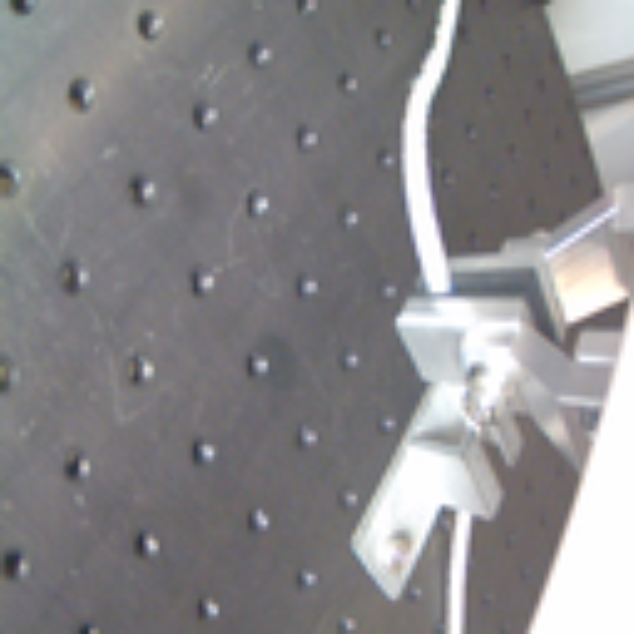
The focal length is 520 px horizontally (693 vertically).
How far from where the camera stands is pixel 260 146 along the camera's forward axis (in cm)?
15.1

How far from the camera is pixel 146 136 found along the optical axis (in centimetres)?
13.0

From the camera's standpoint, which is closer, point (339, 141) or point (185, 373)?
point (185, 373)

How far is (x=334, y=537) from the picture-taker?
0.17m

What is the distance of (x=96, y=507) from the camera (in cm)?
12.1

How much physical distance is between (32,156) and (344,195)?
9.8cm

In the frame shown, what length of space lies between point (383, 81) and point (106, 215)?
10.8 centimetres

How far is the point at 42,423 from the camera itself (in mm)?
114

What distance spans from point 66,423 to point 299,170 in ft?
0.29

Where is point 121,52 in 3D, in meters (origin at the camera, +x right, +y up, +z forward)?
(-0.051, 0.052, 0.125)

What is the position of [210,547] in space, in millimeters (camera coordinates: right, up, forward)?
(-29, -49, 141)

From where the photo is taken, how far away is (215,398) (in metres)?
0.14

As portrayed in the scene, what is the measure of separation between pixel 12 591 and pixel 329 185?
12.9 cm

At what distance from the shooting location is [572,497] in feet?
0.91

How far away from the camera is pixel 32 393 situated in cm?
11.2

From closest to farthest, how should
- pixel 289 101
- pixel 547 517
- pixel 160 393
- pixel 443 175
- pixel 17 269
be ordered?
pixel 17 269 < pixel 160 393 < pixel 289 101 < pixel 443 175 < pixel 547 517

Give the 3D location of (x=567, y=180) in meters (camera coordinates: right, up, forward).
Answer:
(0.146, 0.058, 0.272)

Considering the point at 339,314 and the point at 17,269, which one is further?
the point at 339,314

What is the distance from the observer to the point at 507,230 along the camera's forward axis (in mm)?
231

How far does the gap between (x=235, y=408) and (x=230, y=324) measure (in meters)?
0.02

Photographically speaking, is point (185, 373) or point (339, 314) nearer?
point (185, 373)

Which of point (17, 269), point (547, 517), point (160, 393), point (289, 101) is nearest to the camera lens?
point (17, 269)
